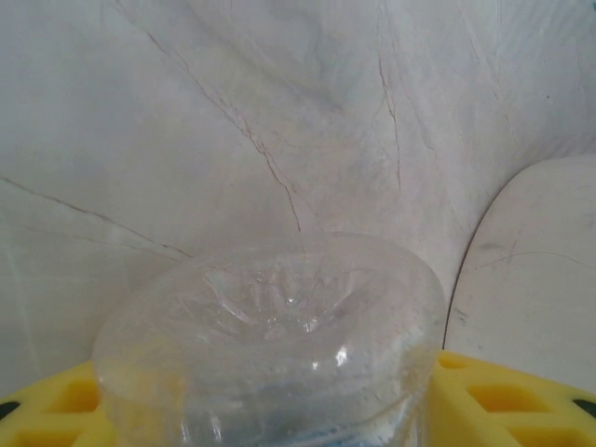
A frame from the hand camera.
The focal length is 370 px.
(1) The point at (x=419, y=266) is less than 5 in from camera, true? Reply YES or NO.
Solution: NO.
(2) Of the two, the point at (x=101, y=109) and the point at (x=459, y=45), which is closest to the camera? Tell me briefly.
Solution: the point at (x=101, y=109)
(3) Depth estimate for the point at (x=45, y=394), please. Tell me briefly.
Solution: Roughly 2.6 in from the viewpoint.
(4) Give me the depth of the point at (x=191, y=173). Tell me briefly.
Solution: Around 4.0 in.
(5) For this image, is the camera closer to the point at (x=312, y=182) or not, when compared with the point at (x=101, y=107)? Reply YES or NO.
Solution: NO.
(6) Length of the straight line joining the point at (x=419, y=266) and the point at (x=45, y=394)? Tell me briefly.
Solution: My estimate is 5.5 in.
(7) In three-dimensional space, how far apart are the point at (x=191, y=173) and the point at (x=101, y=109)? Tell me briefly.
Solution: roughly 1.0 in
